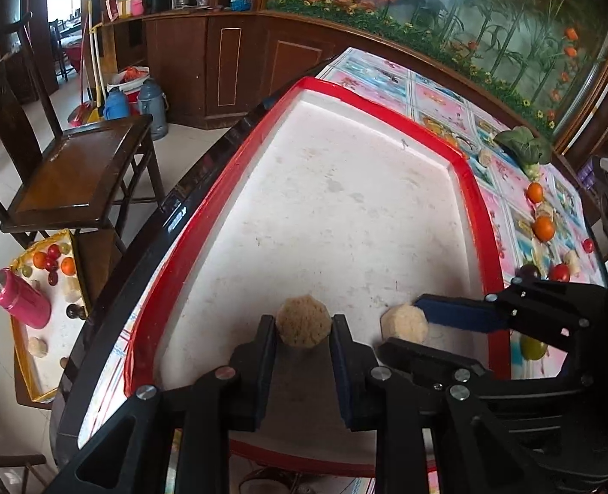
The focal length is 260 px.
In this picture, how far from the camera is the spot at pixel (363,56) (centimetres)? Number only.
45.0
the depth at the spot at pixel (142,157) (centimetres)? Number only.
69.1
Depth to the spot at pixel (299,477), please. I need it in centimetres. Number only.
9.2
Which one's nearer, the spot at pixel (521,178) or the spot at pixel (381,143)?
spot at pixel (381,143)
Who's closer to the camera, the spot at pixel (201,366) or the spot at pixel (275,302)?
spot at pixel (201,366)
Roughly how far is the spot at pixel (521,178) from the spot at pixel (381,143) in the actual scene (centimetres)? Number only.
33.9
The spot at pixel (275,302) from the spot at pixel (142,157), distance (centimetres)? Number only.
81.3
